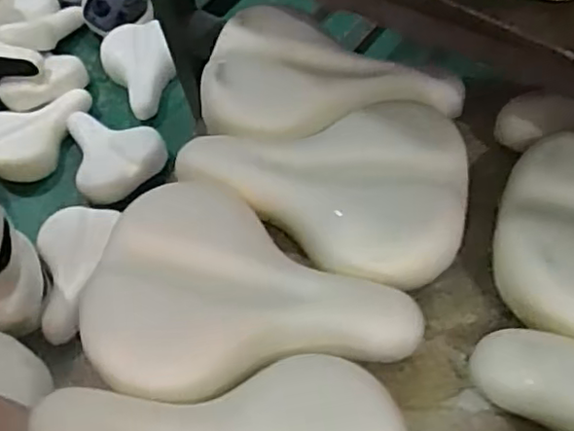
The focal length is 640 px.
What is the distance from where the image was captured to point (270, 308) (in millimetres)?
487

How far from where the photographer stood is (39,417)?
0.432 metres

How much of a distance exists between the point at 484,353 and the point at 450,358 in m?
0.043

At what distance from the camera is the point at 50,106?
4.623 feet

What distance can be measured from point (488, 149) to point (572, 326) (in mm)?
232

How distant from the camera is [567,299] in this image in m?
0.465

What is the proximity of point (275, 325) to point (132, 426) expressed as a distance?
123 mm

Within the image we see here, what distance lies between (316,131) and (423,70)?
0.400 ft

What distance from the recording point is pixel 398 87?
0.616m

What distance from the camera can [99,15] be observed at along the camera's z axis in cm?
161.2

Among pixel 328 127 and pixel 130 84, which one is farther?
pixel 130 84

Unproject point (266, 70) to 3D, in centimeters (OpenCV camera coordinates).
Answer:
(-2.1, -14.5, 64.2)

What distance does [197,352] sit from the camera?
1.537 feet

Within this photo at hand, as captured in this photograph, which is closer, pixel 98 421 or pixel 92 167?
pixel 98 421

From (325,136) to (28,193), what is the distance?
96.0 cm

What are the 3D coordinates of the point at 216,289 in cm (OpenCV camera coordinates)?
(-5.5, 5.7, 49.5)

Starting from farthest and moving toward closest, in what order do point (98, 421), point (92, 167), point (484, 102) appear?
point (92, 167) > point (484, 102) > point (98, 421)

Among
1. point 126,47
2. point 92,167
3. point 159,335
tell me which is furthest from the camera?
point 126,47

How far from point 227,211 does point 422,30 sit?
246mm

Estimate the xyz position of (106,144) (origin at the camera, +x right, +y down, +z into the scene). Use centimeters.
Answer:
(-37.9, -14.9, 134.6)

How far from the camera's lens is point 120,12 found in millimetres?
1589

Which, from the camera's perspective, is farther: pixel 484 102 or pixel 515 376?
pixel 484 102

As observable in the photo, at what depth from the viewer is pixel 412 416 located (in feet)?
1.597
